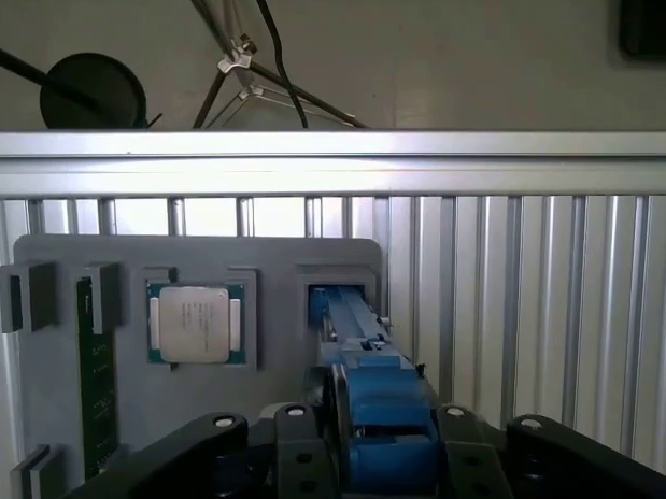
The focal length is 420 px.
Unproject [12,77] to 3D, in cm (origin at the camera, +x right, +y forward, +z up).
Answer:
(-78.1, 101.4, 41.8)

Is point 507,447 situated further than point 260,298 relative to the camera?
No

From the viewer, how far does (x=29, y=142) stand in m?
0.233

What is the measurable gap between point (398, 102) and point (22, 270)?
0.972m

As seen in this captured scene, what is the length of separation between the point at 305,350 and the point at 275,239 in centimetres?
6.6

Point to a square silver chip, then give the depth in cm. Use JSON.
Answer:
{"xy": [195, 323], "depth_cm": 22.5}

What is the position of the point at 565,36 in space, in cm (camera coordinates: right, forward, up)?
(58.7, 105.6, 53.9)

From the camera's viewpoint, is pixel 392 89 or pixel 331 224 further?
pixel 392 89

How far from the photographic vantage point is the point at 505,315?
10.12 inches

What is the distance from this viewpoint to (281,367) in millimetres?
244

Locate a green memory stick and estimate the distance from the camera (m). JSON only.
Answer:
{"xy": [97, 386], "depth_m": 0.227}

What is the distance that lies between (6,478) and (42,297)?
122 millimetres

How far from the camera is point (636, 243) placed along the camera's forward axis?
10.14 inches

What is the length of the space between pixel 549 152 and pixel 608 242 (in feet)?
0.222

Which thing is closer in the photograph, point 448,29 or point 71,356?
point 71,356

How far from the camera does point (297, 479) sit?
74 millimetres

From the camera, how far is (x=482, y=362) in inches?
10.19

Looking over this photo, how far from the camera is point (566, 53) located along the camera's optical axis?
1060 mm

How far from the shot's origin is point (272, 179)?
0.242 m
